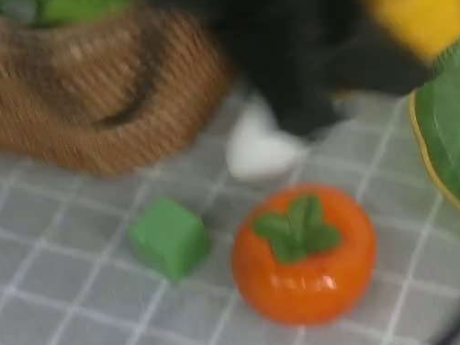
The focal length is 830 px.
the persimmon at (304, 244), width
8.2 cm
